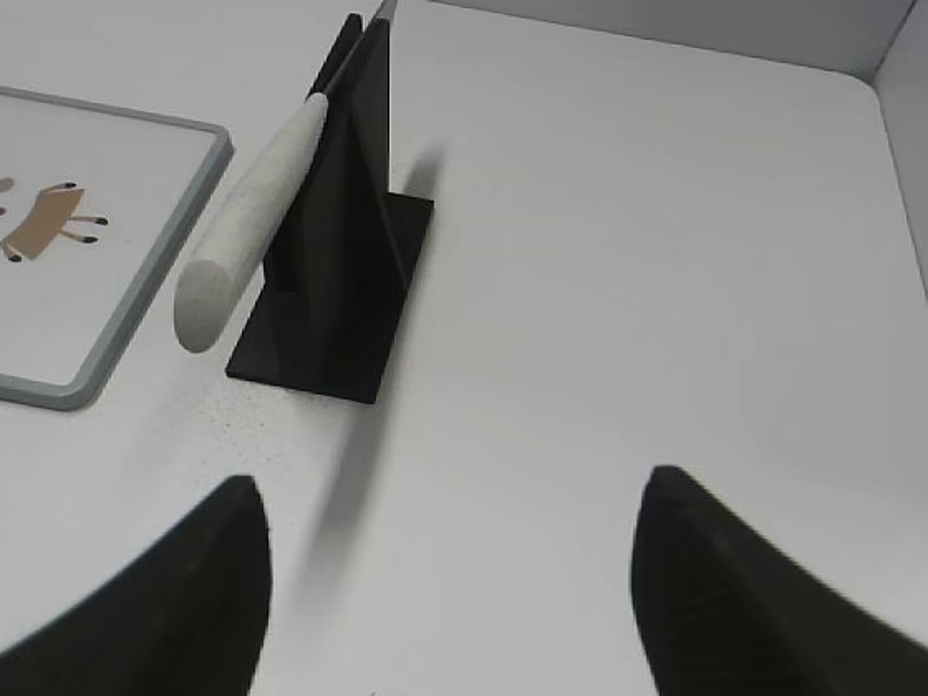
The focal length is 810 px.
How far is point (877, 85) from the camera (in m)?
0.63
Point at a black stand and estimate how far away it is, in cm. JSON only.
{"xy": [338, 251], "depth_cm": 39.5}
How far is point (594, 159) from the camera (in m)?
0.55
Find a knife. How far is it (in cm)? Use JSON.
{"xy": [247, 206], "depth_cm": 28.1}
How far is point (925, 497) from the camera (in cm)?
40.9
